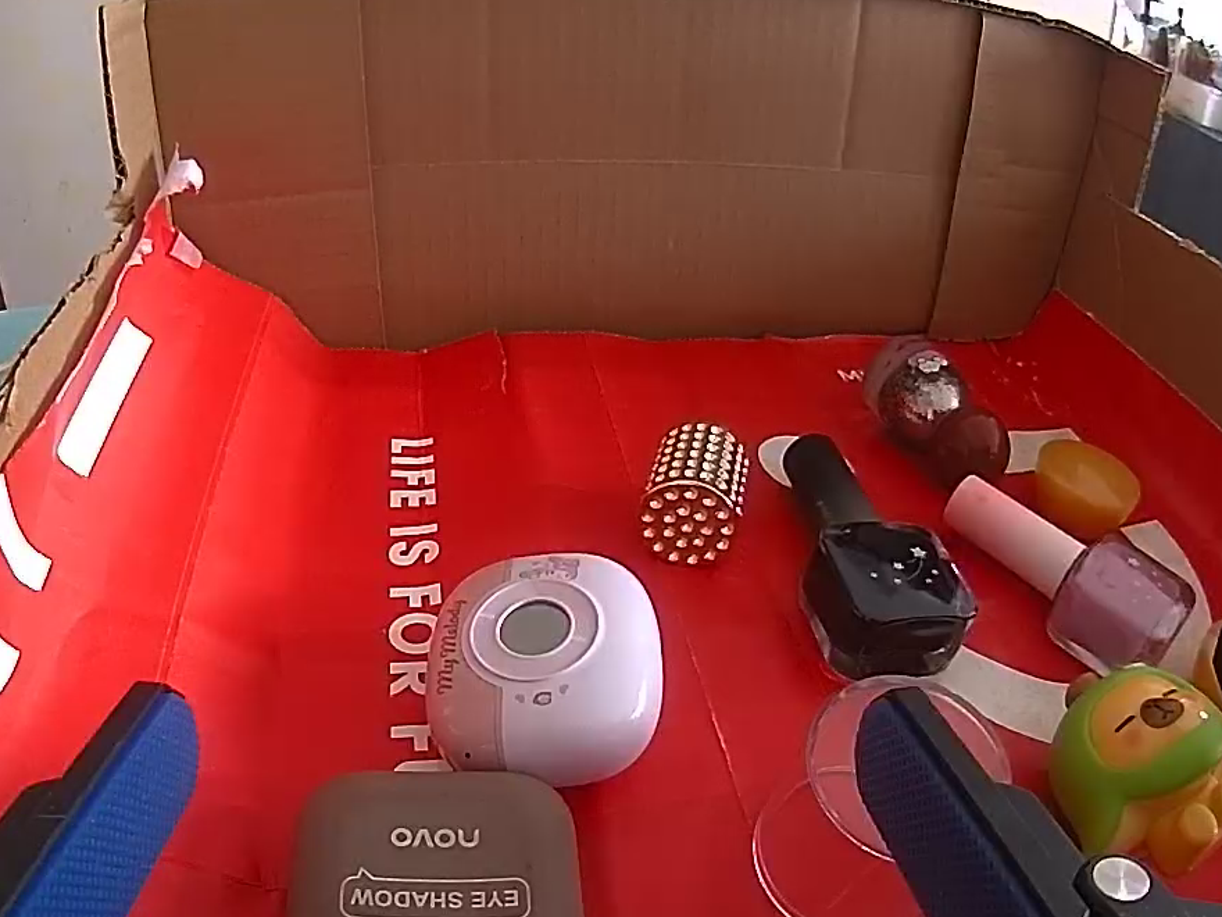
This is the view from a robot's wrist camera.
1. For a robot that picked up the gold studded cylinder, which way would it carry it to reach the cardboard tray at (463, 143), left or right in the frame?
left
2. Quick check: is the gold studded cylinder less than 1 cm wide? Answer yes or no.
No
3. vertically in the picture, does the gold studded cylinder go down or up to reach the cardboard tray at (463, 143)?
up
